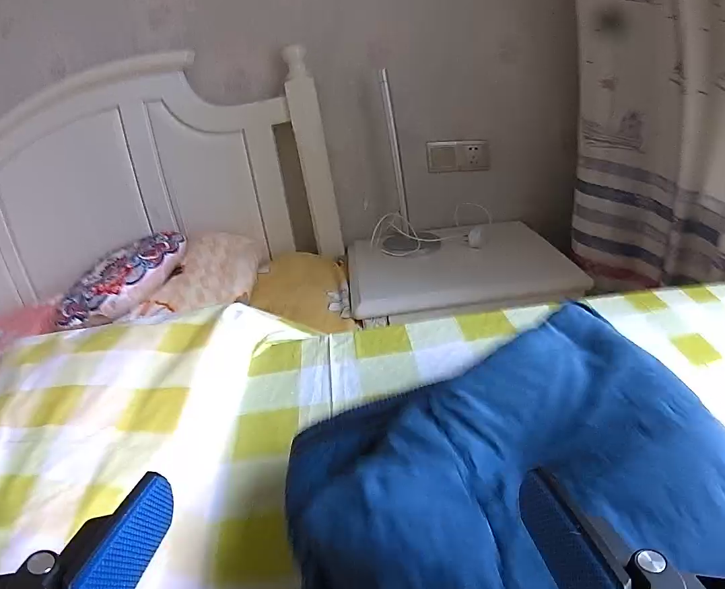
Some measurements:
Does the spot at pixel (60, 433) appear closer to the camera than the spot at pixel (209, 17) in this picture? Yes.
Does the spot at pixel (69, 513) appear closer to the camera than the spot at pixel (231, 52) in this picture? Yes.
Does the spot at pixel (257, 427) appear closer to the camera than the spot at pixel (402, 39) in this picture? Yes.
